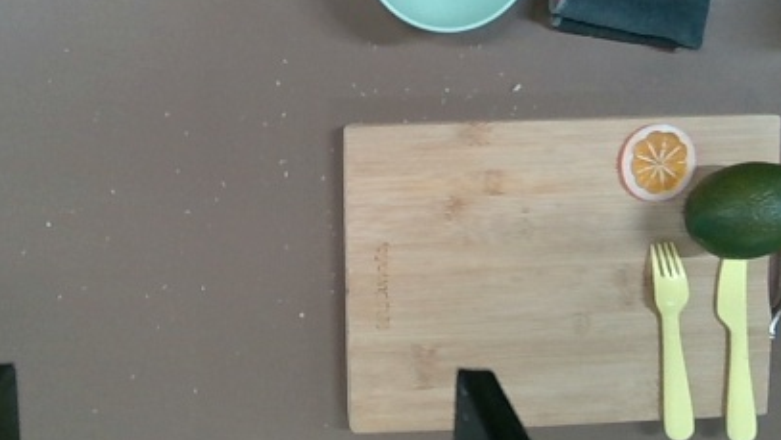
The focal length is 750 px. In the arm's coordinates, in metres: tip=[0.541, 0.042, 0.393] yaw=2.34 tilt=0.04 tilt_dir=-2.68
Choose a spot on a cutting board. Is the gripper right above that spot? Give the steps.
Cutting board: pixel (494, 237)
Going straight down, the gripper lands at: (267, 155)
Error right in the picture ≈ 0.168 m
Error up in the picture ≈ -0.062 m
Picture right, in the arm's axes = (cos(yaw), sin(yaw)) = (cos(2.34), sin(2.34)) = (-0.696, 0.718)
Picture up, in the arm's axes = (-sin(yaw), cos(yaw)) = (-0.718, -0.696)
Move = error right × picture right + error up × picture up = 0.168 × (-0.696, 0.718) + (-0.062) × (-0.718, -0.696) = (-0.072, 0.164) m
Goal = tip + move = (0.541, 0.042) + (-0.072, 0.164) = (0.469, 0.206) m
Distance to move = √((-0.072)² + 0.164²) = 0.179 m
Lined up (within 0.02 m)? 0.179 ≥ 0.02, so no
